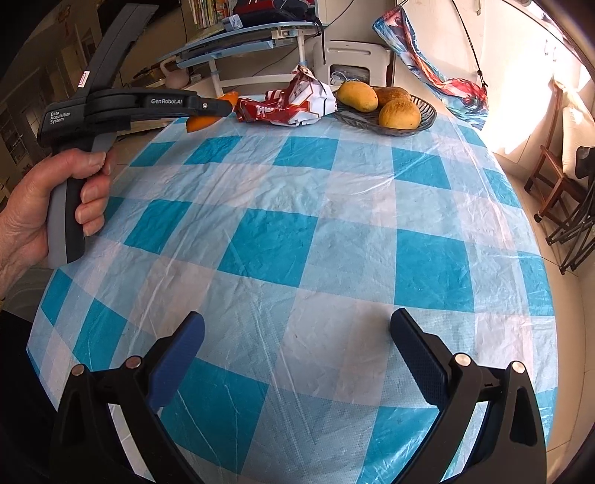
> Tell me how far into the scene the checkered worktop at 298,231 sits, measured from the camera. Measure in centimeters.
15.3
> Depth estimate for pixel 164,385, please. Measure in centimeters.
6.3
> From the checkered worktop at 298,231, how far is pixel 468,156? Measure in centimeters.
22.0
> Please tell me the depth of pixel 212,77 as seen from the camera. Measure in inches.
41.7
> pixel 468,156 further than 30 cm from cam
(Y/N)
N.
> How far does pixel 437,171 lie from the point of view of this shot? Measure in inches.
7.0
